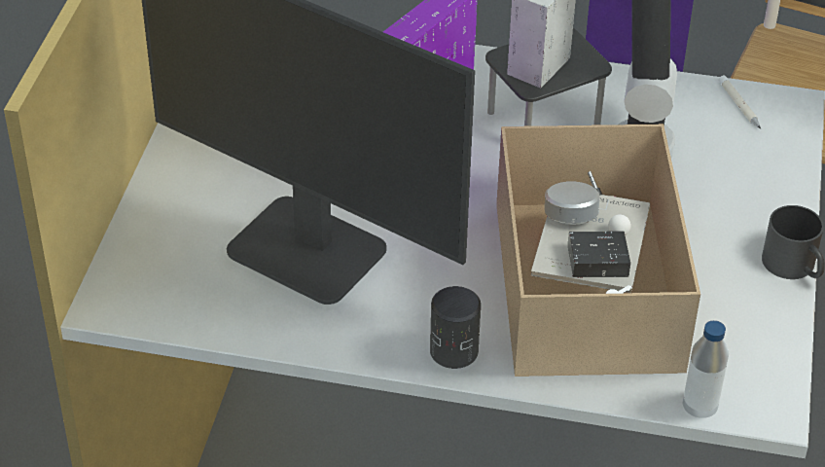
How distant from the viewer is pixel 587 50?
9.851 ft

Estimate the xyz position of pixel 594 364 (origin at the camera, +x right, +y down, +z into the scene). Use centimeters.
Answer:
(27.3, 19.6, 261.9)

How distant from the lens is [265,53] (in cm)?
258.2

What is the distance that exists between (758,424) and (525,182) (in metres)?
0.570

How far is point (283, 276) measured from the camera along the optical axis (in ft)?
9.068

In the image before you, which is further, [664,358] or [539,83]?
[539,83]

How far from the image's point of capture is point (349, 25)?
2442mm

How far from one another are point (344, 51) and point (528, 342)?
20.00 inches

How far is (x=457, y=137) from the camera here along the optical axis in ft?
8.039

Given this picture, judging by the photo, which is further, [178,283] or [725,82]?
[725,82]

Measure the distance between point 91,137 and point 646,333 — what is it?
900 millimetres

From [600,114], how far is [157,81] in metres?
0.774

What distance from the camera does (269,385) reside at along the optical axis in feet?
12.700

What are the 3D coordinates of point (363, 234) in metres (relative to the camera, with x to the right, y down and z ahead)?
(-0.080, 0.002, 2.835)

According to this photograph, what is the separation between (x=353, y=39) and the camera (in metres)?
2.453

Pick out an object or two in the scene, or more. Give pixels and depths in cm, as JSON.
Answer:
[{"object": "monitor", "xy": [319, 130], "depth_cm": 261.5}, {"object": "bottle", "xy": [706, 372], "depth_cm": 250.9}]

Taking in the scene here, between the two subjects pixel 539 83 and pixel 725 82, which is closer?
pixel 539 83

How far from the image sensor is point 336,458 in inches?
146.64
